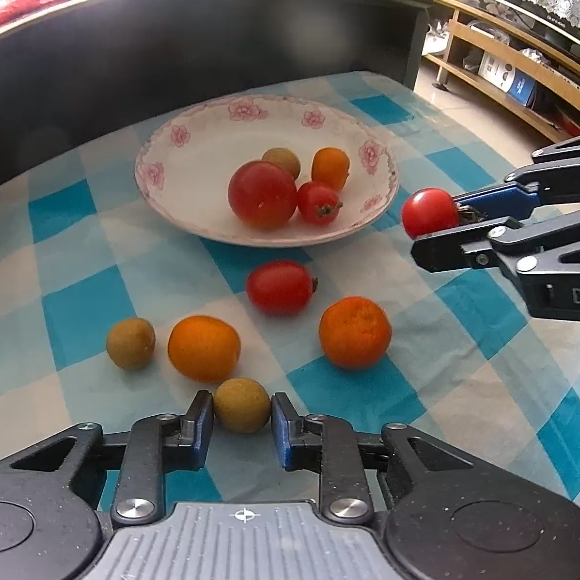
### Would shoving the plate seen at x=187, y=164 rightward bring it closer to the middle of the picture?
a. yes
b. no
a. yes

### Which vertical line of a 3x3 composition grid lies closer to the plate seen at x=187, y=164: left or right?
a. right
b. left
b. left

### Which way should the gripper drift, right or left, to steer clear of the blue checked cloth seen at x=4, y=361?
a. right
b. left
a. right

